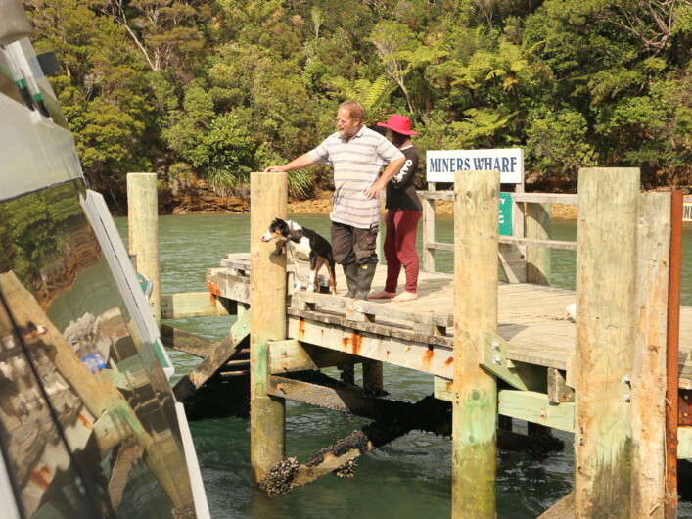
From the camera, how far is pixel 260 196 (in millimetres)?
6807

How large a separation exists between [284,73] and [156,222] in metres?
36.7

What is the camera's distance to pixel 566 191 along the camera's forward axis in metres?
37.3

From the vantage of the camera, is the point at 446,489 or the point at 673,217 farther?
the point at 446,489

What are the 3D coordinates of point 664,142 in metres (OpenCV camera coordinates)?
(11.35, -4.18, 35.43)

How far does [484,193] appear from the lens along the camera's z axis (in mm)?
5291

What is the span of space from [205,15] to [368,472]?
132ft

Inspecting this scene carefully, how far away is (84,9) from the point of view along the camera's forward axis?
123 ft

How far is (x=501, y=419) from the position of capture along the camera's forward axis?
9.61 m

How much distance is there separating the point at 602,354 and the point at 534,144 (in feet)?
110

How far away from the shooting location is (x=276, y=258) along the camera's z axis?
696 cm

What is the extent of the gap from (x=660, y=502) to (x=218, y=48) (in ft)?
142

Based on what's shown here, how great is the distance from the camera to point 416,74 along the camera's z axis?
40441mm

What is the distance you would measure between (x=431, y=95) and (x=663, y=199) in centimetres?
3735

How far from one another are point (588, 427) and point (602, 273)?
751 mm

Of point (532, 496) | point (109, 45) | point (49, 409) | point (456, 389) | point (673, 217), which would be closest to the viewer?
point (49, 409)

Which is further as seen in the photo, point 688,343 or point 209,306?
point 209,306

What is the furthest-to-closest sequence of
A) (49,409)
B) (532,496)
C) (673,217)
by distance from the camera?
(532,496), (673,217), (49,409)

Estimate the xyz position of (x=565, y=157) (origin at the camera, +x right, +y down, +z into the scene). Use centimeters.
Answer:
(811, -379, 3659)

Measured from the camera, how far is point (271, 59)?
45219 mm

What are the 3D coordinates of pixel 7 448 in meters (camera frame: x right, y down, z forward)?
(-0.43, 0.24, 1.22)

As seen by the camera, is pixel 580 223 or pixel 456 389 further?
pixel 456 389

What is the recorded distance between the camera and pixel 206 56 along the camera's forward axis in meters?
45.1
